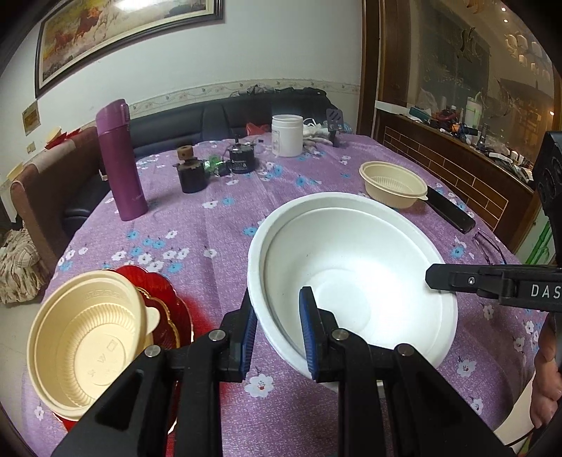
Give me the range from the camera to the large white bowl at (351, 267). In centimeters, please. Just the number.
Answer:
18.0
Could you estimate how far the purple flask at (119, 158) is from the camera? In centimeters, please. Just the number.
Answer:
28.3
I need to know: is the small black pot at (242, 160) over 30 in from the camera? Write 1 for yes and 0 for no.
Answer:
0
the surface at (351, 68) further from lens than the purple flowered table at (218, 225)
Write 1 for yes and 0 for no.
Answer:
1
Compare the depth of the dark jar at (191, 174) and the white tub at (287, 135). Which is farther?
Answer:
white tub
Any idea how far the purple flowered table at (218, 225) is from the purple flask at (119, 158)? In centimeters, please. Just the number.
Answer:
22.4
